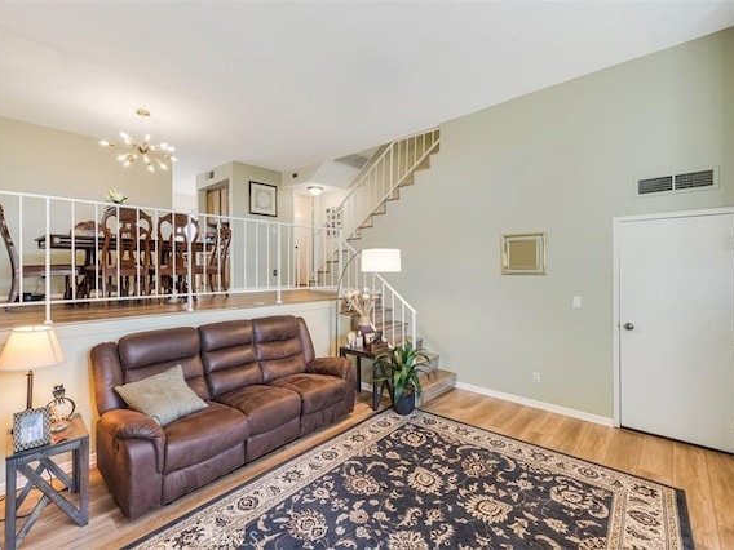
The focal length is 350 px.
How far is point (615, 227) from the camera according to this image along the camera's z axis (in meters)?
3.64

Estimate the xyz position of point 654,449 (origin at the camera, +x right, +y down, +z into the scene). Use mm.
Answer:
(2539, 1549, 3220)

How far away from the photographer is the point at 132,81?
3.77 metres

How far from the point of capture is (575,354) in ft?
12.8

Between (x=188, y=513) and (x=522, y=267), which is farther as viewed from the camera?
(x=522, y=267)

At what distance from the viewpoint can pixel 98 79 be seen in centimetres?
371

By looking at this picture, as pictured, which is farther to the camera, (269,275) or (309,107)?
(269,275)

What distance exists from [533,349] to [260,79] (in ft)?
14.2

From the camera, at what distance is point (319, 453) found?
9.77 ft

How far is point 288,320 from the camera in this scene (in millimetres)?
3901

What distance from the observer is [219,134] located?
536cm

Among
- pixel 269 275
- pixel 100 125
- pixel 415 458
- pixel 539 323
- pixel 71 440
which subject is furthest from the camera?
pixel 269 275

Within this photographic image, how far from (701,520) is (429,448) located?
5.77 ft

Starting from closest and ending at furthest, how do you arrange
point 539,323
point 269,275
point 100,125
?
point 539,323
point 100,125
point 269,275

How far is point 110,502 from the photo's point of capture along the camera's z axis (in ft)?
7.66

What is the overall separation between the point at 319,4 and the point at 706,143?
3513mm

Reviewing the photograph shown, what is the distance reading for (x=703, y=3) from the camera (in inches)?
111

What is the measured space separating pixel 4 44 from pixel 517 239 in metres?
5.47

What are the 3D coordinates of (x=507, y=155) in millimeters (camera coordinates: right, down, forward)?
(1690, -1448, 4351)

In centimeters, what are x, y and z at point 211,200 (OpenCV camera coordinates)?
(-346, -165, 775)

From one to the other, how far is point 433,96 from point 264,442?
13.4ft

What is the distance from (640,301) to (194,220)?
5.02 m

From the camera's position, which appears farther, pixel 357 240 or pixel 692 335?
pixel 357 240
